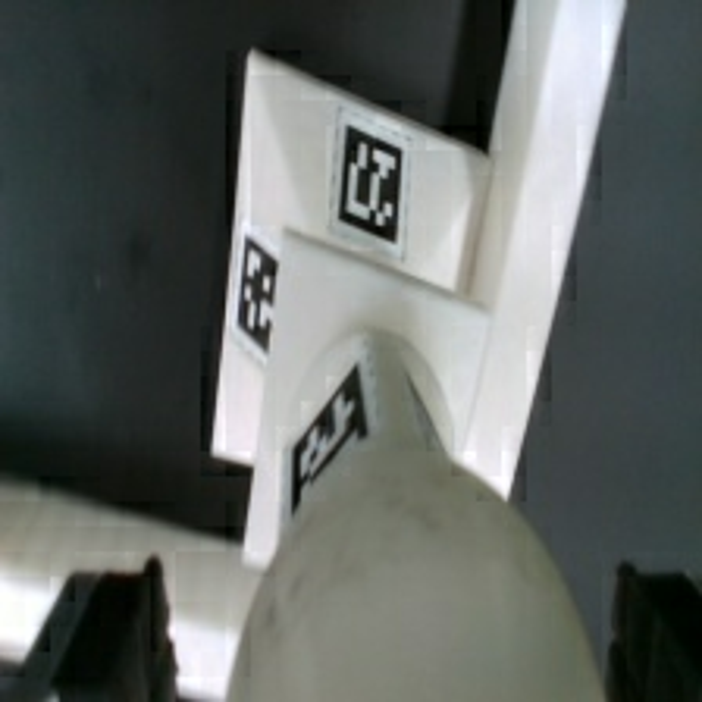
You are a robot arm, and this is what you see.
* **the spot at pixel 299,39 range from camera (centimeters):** 16.9
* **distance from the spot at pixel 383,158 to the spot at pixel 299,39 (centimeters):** 3.7
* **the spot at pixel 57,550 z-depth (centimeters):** 18.1
